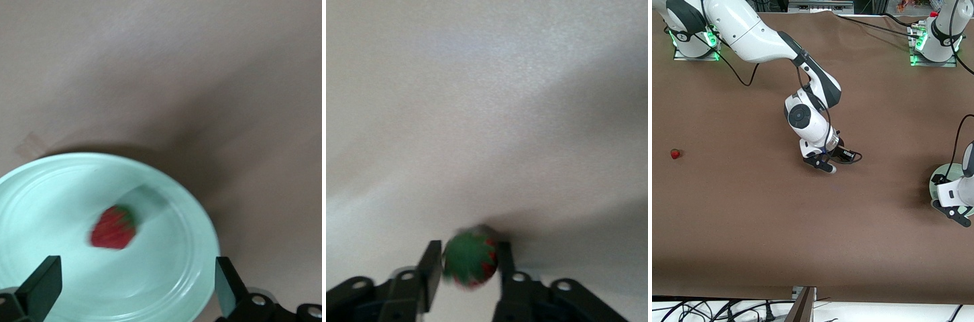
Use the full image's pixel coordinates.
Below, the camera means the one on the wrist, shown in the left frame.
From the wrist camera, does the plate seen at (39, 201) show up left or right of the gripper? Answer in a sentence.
For alignment with the plate seen at (39, 201), the direction of travel is left.
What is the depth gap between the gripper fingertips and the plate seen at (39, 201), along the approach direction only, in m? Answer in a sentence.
Ignoring sideways offset, the plate seen at (39, 201) is ahead of the fingertips along the approach axis by 0.040 m.
